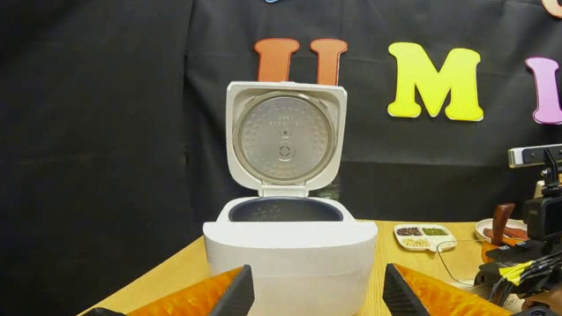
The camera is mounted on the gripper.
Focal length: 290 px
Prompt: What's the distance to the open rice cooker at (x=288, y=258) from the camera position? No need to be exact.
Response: 31 cm.

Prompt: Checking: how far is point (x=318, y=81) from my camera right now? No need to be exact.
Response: 88 cm.

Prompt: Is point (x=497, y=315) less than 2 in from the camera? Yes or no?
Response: No.

